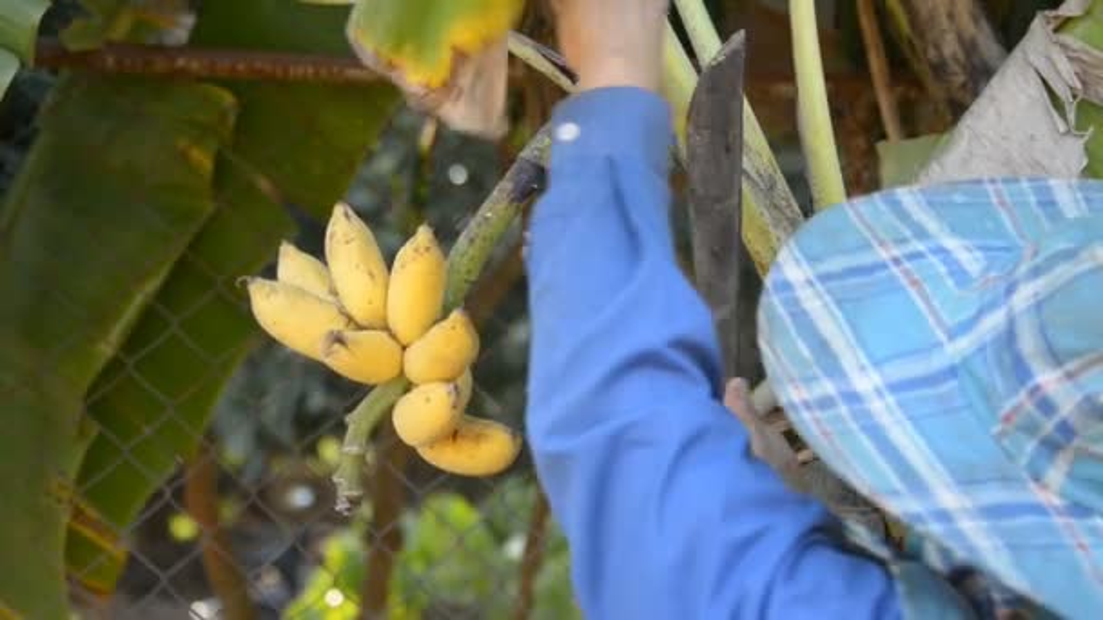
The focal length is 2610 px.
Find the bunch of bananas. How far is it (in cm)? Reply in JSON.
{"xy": [387, 338], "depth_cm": 193.4}
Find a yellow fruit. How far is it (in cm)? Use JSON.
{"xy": [356, 267], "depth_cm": 201.2}
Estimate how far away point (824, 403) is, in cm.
158.9
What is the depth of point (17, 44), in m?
2.449
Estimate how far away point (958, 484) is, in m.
1.534
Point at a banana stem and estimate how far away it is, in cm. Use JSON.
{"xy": [496, 218], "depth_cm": 184.0}
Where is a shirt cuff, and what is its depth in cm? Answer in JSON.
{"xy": [612, 127], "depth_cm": 169.6}
